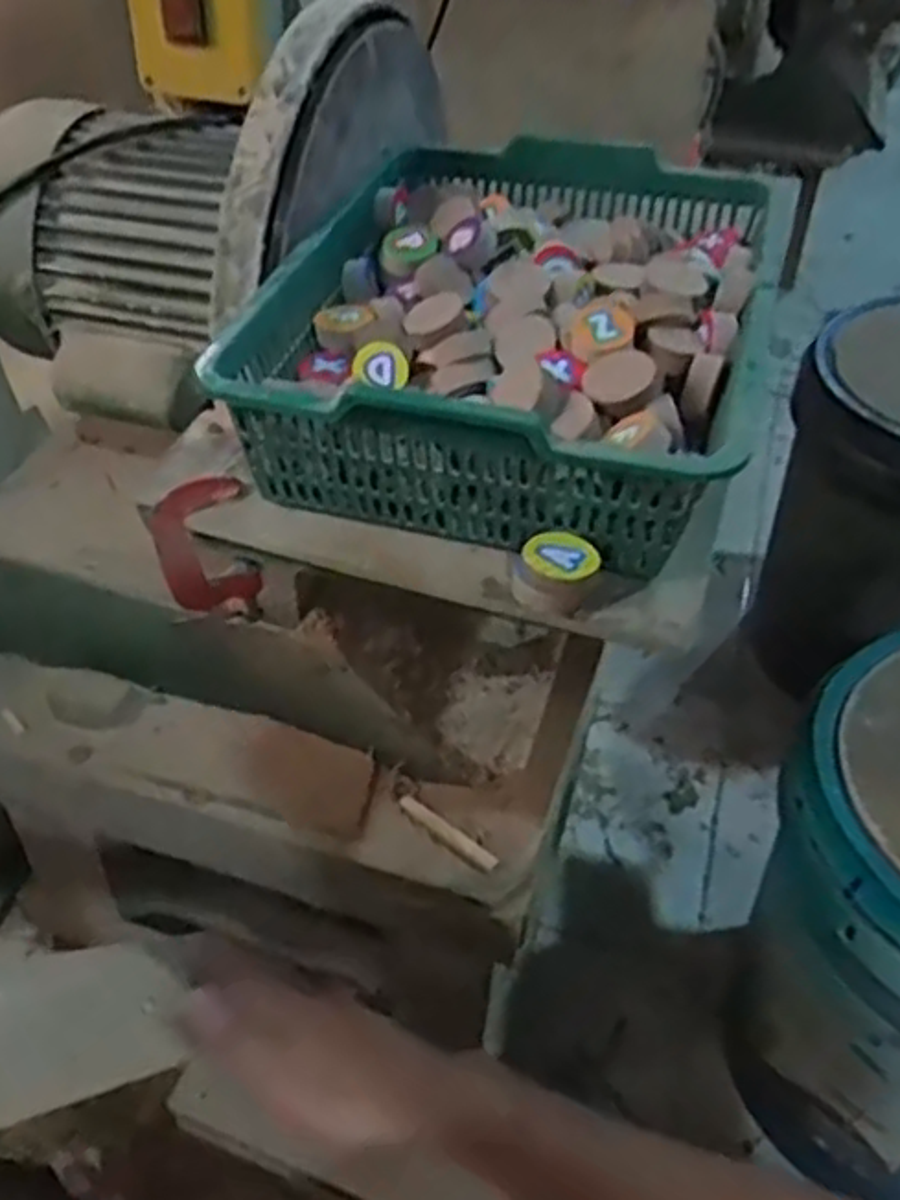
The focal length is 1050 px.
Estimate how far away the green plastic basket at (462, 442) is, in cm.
52.8
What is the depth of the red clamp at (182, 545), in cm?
53.3
